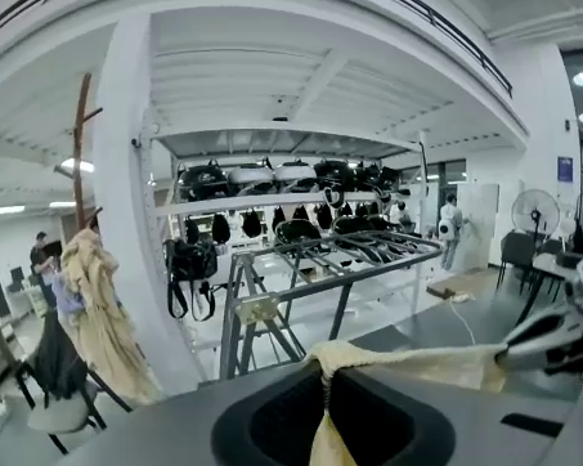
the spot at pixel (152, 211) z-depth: 0.983 metres.
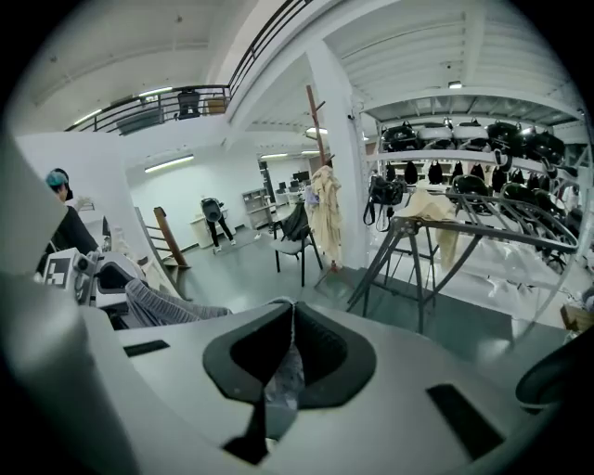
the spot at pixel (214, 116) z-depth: 2.130 metres.
